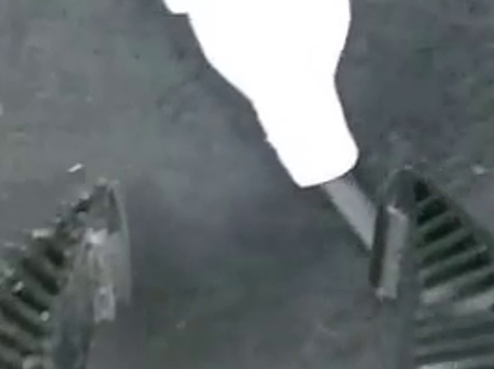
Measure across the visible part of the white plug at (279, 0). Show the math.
Physical size ≈ 2.5 cm
Edge pixels: (164, 0), (348, 0)
Size in the image = 348 − 164 = 184 px
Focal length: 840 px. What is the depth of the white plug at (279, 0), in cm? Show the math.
Depth = focal length × physical size ÷ size in the image = 840 × 2.5 ÷ 184 = 11.4 cm
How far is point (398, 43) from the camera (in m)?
0.121
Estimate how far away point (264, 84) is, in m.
0.118
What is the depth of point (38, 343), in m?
0.095
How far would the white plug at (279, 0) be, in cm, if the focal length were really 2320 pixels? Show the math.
Depth = focal length × physical size ÷ size in the image = 2320 × 2.5 ÷ 184 = 31.5 cm
